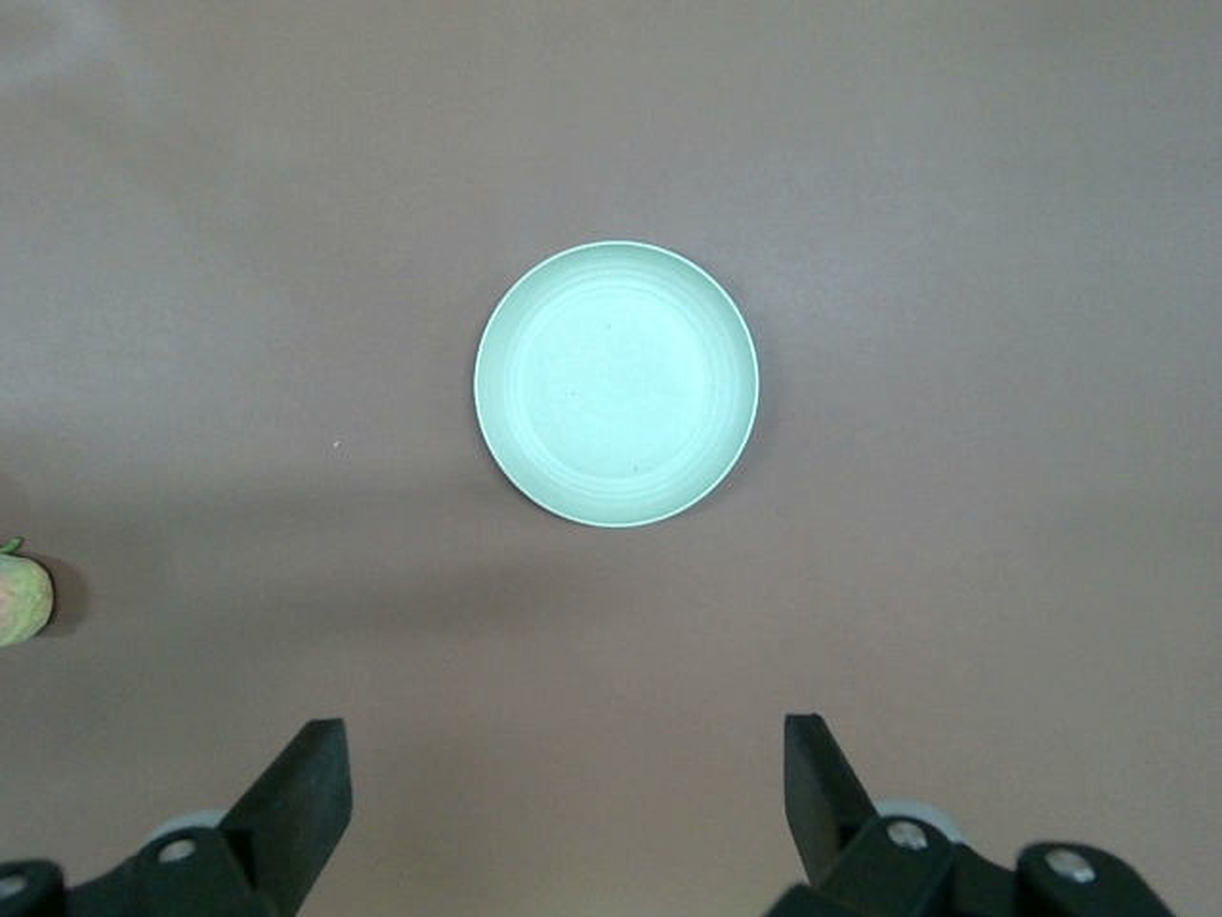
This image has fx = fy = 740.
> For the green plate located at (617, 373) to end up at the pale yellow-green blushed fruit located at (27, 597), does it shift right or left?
left
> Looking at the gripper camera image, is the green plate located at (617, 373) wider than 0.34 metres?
no
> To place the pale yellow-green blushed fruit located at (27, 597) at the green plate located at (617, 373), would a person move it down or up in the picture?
up
